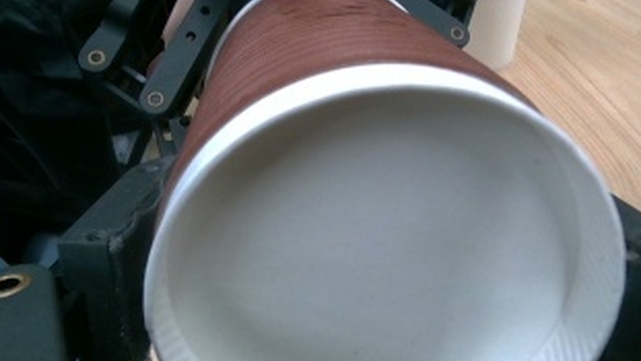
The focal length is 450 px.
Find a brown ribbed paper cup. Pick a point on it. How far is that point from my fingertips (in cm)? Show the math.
Where the fingertips would meet: pixel (343, 184), depth ≈ 11.2 cm
Brown ribbed paper cup: pixel (386, 267), depth ≈ 6.6 cm
Ahead = object depth - fingertip depth = 6.6 - 11.2 = -4.6 cm
Right of the fingertips ≈ 0.3 cm
Down from the fingertips ≈ 1.0 cm
Distance = √(ahead² + right² + down²) = √((-4.6)² + 0.3² + 1.0²) = 4.7 cm
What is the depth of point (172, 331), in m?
0.07
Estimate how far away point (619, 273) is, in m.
0.06
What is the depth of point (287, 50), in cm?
6.8
